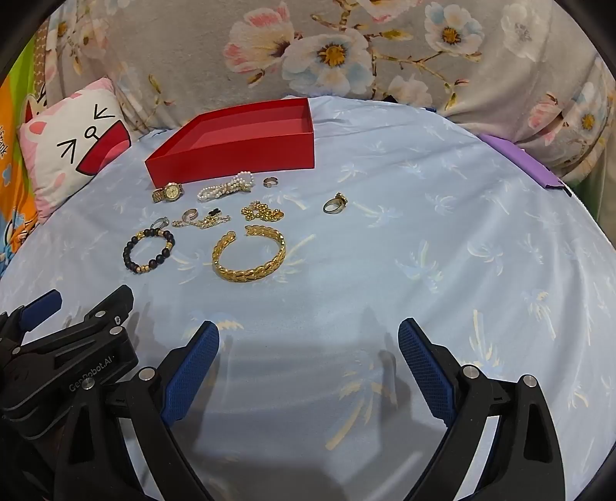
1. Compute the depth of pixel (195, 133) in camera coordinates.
It's 40.3 centimeters away.
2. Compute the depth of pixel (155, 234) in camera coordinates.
It's 21.1 centimeters away.
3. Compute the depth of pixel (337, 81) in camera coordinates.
It's 47.2 centimeters away.
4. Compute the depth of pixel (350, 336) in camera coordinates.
It's 13.7 centimeters away.
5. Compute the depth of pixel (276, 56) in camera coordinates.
It's 41.2 centimeters away.
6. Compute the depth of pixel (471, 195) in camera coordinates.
It's 24.8 centimeters away.
